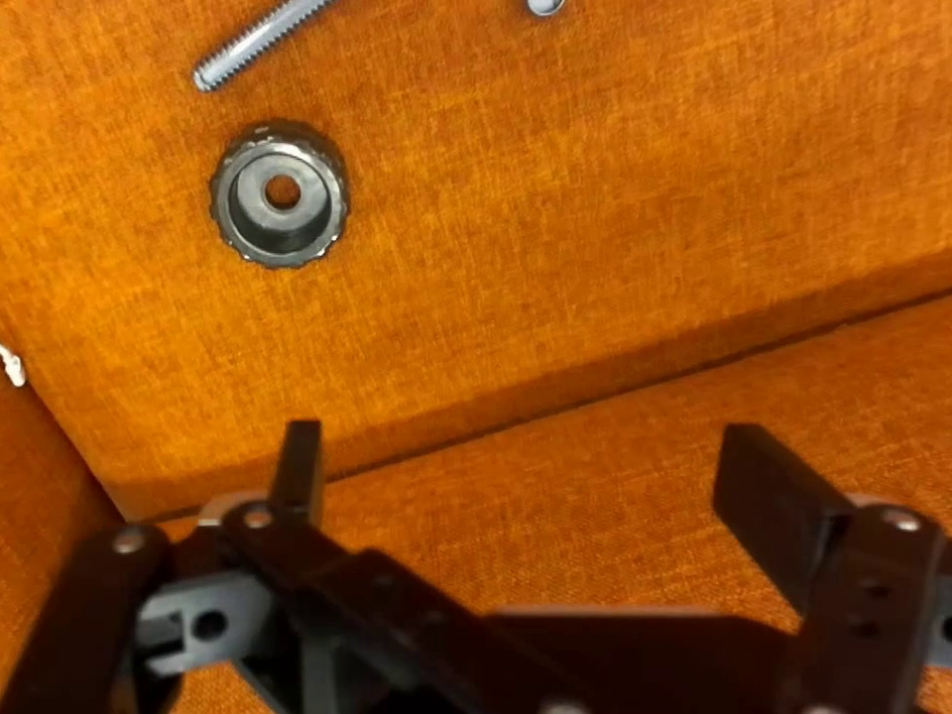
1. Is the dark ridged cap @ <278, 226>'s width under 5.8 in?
Yes
